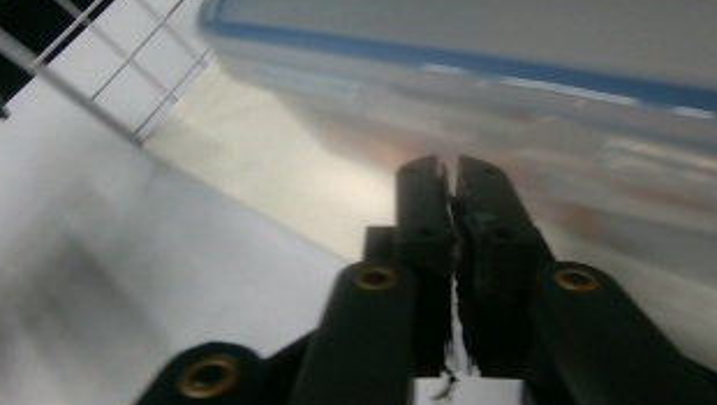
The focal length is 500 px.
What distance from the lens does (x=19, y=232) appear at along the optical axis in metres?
0.293

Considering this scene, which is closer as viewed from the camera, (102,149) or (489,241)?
(489,241)

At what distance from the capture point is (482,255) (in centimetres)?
7.7

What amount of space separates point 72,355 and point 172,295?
5.1 centimetres

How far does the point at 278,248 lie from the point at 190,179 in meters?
0.075

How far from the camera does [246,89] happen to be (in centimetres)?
24.2

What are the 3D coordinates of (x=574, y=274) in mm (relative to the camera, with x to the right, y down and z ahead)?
(32, 10, 72)

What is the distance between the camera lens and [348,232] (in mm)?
169

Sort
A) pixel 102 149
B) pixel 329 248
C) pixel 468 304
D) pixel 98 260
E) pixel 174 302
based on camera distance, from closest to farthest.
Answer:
pixel 468 304 < pixel 329 248 < pixel 174 302 < pixel 98 260 < pixel 102 149

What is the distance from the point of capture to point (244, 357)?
6.5 centimetres

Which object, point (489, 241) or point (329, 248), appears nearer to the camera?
point (489, 241)

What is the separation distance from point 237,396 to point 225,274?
14.9 centimetres

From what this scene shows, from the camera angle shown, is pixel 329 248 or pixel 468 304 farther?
pixel 329 248

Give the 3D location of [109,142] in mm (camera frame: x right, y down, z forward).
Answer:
(-144, -35, 302)

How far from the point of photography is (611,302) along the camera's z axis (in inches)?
2.59

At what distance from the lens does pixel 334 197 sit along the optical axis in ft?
0.590

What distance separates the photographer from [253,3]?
13.6 centimetres

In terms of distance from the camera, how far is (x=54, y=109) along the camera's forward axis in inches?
14.28

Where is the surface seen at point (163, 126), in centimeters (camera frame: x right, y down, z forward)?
(-9.8, -3.9, 25.9)

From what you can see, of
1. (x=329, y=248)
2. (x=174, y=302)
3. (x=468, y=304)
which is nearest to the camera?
(x=468, y=304)

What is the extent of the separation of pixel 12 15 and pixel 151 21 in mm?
227

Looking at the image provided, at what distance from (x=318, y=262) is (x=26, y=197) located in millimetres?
222

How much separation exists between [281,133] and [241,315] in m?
0.075
